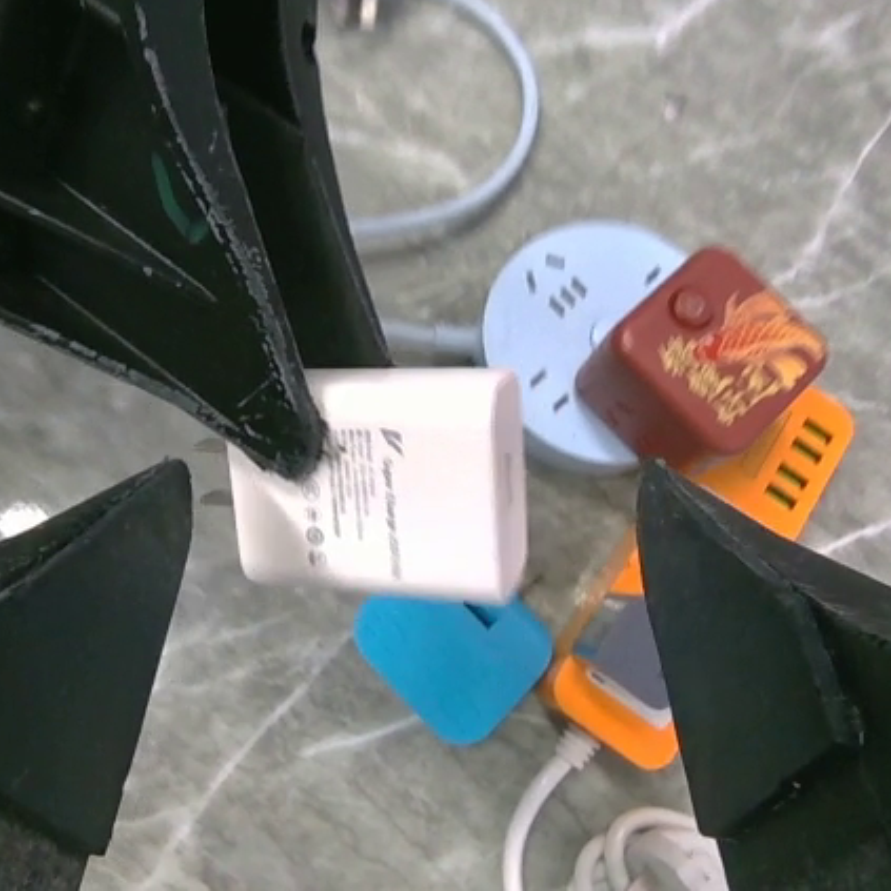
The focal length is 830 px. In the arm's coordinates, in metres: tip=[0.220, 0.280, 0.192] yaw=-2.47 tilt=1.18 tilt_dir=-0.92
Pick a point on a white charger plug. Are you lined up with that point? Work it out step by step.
White charger plug: pixel (409, 510)
Going straight down, the gripper lands at: (405, 495)
Gap right in the image ~ 0.001 m
Gap up in the image ~ -0.002 m
Image right, in the arm's axes = (cos(yaw), sin(yaw)) = (cos(-2.47), sin(-2.47)) = (-0.783, -0.622)
Image up, in the arm's axes = (-sin(yaw), cos(yaw)) = (0.622, -0.783)
Move = gap right * image right + gap up * image up = 0.001 * (-0.783, -0.622) + (-0.002) * (0.622, -0.783) = (-0.002, 0.001) m
Goal = tip + move = (0.220, 0.280) + (-0.002, 0.001) = (0.218, 0.281) m
Length of the move = sqrt((-0.002)**2 + 0.001**2) = 0.002 m
Lined up (within 0.02 m)? 0.002 < 0.02, so yes
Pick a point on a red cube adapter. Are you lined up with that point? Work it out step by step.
Red cube adapter: pixel (713, 354)
Going straight down, the gripper lands at: (405, 495)
Gap right in the image ~ 0.098 m
Gap up in the image ~ 0.061 m
Image right, in the arm's axes = (cos(yaw), sin(yaw)) = (cos(-2.47), sin(-2.47)) = (-0.783, -0.622)
Image up, in the arm's axes = (-sin(yaw), cos(yaw)) = (0.622, -0.783)
Move = gap right * image right + gap up * image up = 0.098 * (-0.783, -0.622) + 0.061 * (0.622, -0.783) = (-0.039, -0.109) m
Goal = tip + move = (0.220, 0.280) + (-0.039, -0.109) = (0.181, 0.171) m
Length of the move = sqrt((-0.039)**2 + (-0.109)**2) = 0.116 m
Lined up (within 0.02 m)? 0.116 >= 0.02, so no
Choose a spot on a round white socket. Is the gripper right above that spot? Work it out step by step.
Round white socket: pixel (582, 274)
Going straight down, the gripper lands at: (405, 495)
Gap right in the image ~ 0.072 m
Gap up in the image ~ 0.114 m
Image right, in the arm's axes = (cos(yaw), sin(yaw)) = (cos(-2.47), sin(-2.47)) = (-0.783, -0.622)
Image up, in the arm's axes = (-sin(yaw), cos(yaw)) = (0.622, -0.783)
Move = gap right * image right + gap up * image up = 0.072 * (-0.783, -0.622) + 0.114 * (0.622, -0.783) = (0.015, -0.134) m
Goal = tip + move = (0.220, 0.280) + (0.015, -0.134) = (0.235, 0.146) m
Length of the move = sqrt(0.015**2 + (-0.134)**2) = 0.135 m
Lined up (within 0.02 m)? 0.135 >= 0.02, so no
